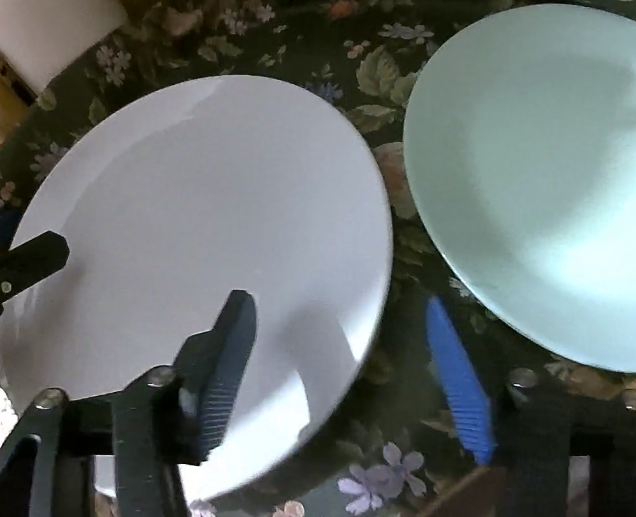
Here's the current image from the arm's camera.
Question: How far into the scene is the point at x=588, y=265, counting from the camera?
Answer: 12.1 centimetres

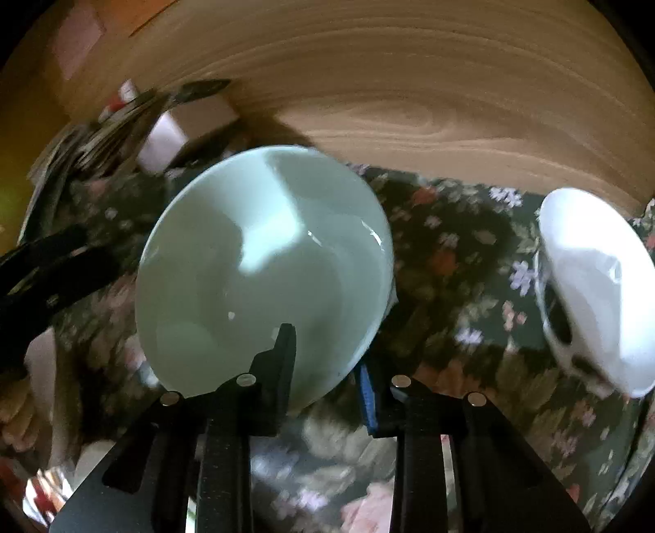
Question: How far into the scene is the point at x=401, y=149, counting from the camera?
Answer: 19.7 centimetres

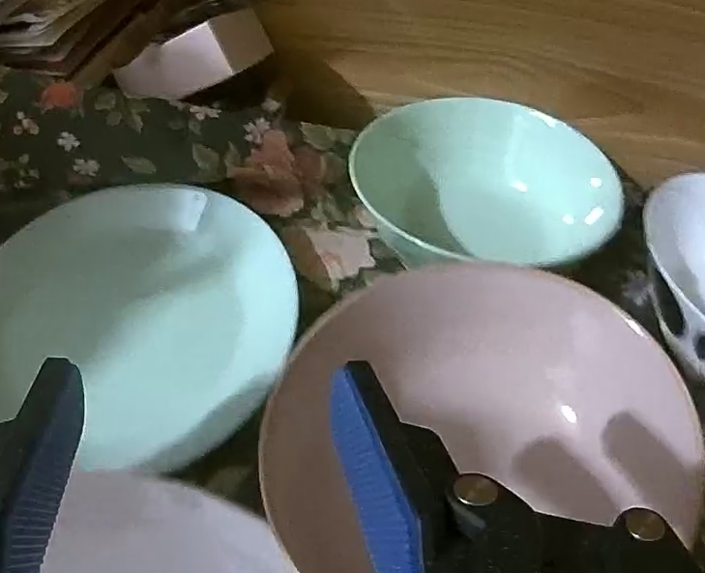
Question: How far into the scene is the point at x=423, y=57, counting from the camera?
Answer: 34.2 centimetres

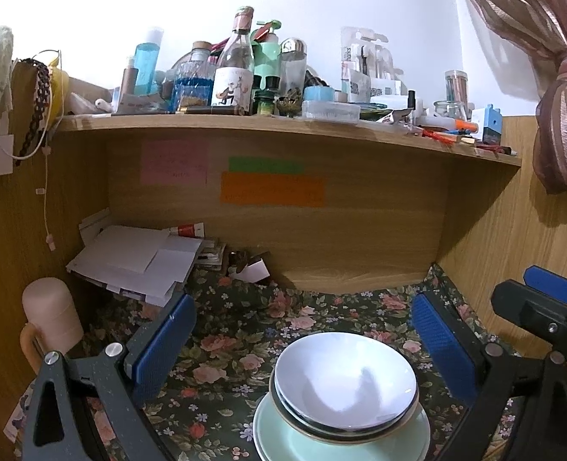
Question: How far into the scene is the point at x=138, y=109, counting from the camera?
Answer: 28.1 centimetres

